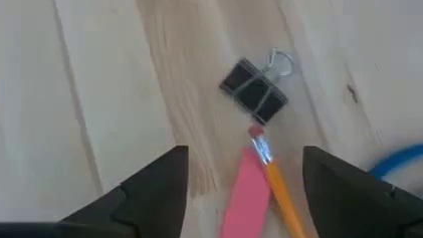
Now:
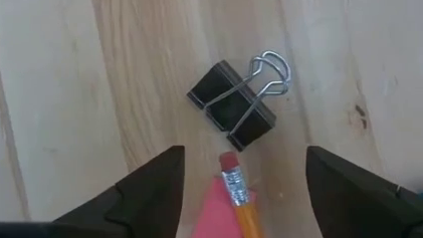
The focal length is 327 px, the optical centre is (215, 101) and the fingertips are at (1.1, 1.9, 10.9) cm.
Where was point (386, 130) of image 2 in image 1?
[373, 102]
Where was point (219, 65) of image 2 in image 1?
[241, 62]
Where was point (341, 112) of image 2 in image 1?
[336, 91]
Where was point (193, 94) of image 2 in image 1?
[224, 85]
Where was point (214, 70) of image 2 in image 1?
[238, 66]
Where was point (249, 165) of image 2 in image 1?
[271, 136]
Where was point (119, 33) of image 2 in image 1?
[163, 45]
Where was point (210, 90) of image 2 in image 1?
[236, 81]
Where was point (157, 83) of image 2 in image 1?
[195, 80]
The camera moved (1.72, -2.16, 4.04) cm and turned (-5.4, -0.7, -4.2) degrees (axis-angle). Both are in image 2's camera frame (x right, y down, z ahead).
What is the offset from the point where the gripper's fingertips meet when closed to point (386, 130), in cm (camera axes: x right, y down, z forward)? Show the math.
Match in image 1: (373, 102)
Lens distortion: small
With the camera's turn undone = (373, 102) rotated by (5.4, 0.7, 4.2) degrees = (379, 83)
Parallax in y = 83 - 130 = -47 px
Pixels from centre = 83 - 101 = -18 px
Depth = (focal length * move down - pixels from centre * move ahead) / parallax = (327 * (-2.16) - (-18) * 4.04) / (-47) = (-706.32 - (-72.72)) / (-47) = -633.6 / (-47) = 13.5 cm
Right of the camera = (x - centre x) * depth / focal length = (386 - 215) * 13.5 / 327 = 7.1 cm
Down from the camera = (y - centre y) * depth / focal length = (130 - 101) * 13.5 / 327 = 1.2 cm
From the fingertips = (right, down, depth) - fingertips = (7.1, 1.2, 13.5) - (1.1, 1.9, 10.9) = (6.0, -0.7, 2.6) cm
Between the fingers? no
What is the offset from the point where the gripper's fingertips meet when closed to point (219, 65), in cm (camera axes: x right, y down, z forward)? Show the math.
Match in image 1: (241, 62)
Lens distortion: small
With the camera's turn undone = (241, 62) rotated by (5.4, 0.7, 4.2) degrees = (249, 32)
Parallax in y = 32 - 65 = -33 px
Pixels from centre = 32 - 101 = -69 px
Depth = (focal length * move down - pixels from centre * move ahead) / parallax = (327 * (-2.16) - (-69) * 4.04) / (-33) = (-706.32 - (-278.76)) / (-33) = -427.56 / (-33) = 13.0 cm
Right of the camera = (x - centre x) * depth / focal length = (219 - 215) * 13.0 / 327 = 0.2 cm
Down from the camera = (y - centre y) * depth / focal length = (65 - 101) * 13.0 / 327 = -1.4 cm
From the fingertips = (right, down, depth) - fingertips = (0.2, -1.4, 13.0) - (1.1, 1.9, 10.9) = (-0.9, -3.3, 2.1) cm
Between the fingers? no
